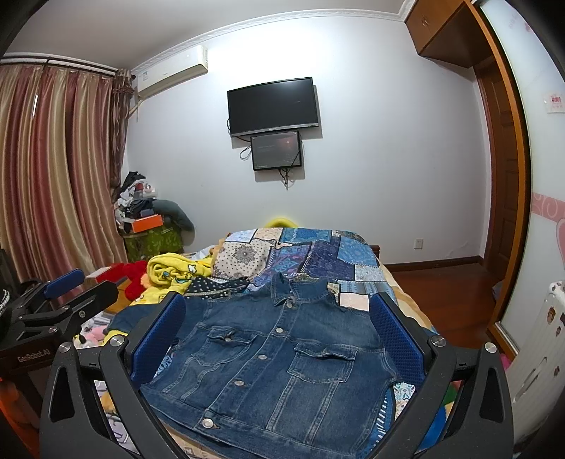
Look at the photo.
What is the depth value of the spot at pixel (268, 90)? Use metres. ~1.44 m.
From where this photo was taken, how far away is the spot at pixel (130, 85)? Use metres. ~1.59 m.
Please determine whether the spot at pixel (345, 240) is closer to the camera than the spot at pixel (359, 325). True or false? False.
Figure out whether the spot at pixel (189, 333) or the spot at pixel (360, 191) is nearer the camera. The spot at pixel (189, 333).
